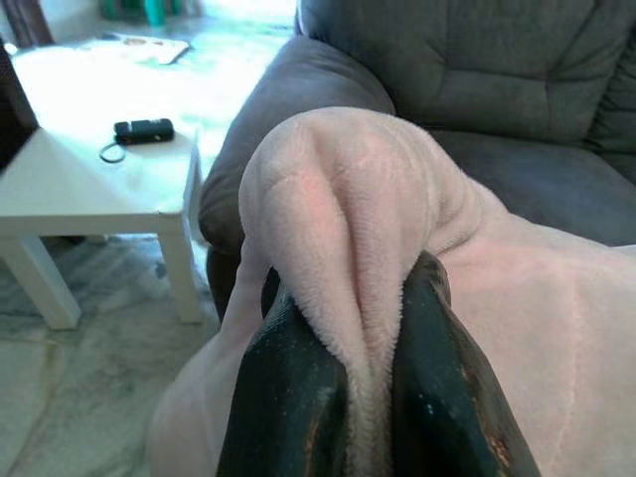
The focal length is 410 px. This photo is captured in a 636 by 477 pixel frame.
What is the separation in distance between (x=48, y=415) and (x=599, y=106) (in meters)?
1.33

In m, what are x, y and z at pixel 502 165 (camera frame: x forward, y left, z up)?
(0.765, -0.348, 0.134)

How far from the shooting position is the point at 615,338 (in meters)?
0.10

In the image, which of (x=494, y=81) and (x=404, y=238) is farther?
(x=494, y=81)

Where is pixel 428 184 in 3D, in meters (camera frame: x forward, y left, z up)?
(0.082, -0.022, 0.010)

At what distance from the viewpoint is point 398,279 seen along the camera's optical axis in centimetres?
6.5

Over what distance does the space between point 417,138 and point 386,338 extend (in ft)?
0.16

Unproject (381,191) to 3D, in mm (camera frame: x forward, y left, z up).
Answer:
(68, -10, 7)

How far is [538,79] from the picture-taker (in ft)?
2.78

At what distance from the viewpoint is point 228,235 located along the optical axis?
421 millimetres

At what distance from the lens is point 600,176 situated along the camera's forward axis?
789mm

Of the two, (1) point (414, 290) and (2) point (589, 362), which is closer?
(1) point (414, 290)

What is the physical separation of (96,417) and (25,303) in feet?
1.25

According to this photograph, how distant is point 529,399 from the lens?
0.09 meters

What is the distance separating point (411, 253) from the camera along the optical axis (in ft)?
0.23

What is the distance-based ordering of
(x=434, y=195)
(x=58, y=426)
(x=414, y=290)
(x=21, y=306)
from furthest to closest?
(x=21, y=306) > (x=58, y=426) > (x=434, y=195) > (x=414, y=290)

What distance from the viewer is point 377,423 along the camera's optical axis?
59 mm

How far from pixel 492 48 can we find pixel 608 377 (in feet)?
2.90

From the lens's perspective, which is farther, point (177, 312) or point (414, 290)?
point (177, 312)

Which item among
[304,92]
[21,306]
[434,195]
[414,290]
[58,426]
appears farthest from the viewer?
[21,306]

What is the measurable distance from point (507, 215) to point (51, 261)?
93.1 centimetres

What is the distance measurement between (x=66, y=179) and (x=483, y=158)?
812mm

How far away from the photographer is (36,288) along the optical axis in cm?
82.3
